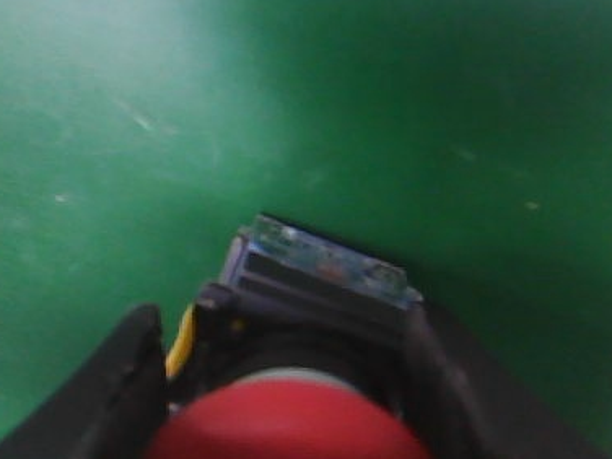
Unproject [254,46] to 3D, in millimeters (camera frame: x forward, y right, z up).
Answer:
(152, -10, 35)

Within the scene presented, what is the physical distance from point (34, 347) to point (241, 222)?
5.1 centimetres

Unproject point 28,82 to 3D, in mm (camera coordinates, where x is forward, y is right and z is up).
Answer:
(154, -54, 29)

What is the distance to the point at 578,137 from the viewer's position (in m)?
0.157

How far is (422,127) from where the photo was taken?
156mm

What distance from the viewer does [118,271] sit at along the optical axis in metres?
0.165

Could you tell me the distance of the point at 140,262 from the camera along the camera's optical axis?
16.4 centimetres

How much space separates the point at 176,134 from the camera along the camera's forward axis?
157mm

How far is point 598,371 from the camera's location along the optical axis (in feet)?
0.560

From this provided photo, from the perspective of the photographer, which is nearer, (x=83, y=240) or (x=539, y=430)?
(x=539, y=430)

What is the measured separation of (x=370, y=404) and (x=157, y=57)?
0.087 m

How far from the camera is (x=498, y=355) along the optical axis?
6.68 inches

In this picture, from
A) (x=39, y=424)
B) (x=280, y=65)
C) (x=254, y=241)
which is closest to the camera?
(x=39, y=424)

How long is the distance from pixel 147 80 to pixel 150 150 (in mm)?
14

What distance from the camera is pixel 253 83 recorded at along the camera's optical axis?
154 mm

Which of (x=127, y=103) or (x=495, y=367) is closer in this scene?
(x=495, y=367)

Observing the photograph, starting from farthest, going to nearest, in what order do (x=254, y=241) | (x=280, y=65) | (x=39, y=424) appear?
(x=280, y=65), (x=254, y=241), (x=39, y=424)

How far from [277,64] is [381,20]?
0.022m

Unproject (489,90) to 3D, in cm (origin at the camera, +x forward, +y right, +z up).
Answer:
(15.4, 3.5, 2.7)

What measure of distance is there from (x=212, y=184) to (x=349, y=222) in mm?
28

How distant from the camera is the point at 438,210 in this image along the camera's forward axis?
0.529 feet

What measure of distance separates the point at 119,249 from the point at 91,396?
0.077 metres
